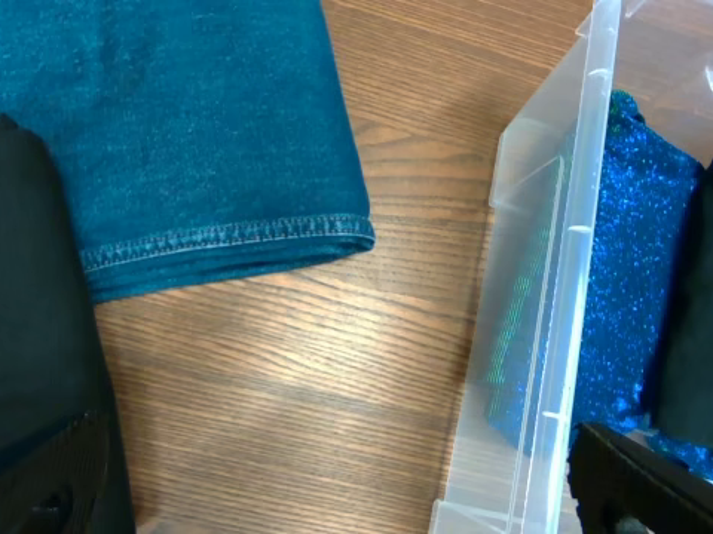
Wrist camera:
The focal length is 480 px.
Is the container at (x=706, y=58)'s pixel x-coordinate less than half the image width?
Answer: no
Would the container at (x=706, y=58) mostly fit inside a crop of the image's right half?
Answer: yes
